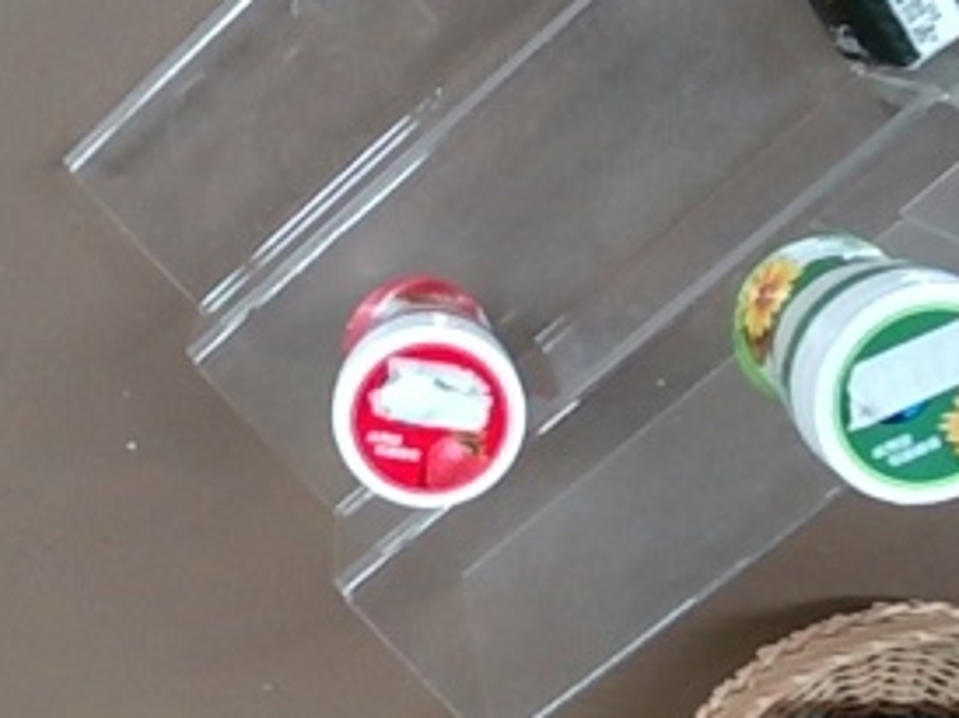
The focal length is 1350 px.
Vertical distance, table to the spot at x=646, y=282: 0.0 centimeters
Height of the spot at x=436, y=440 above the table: 17.0 centimeters
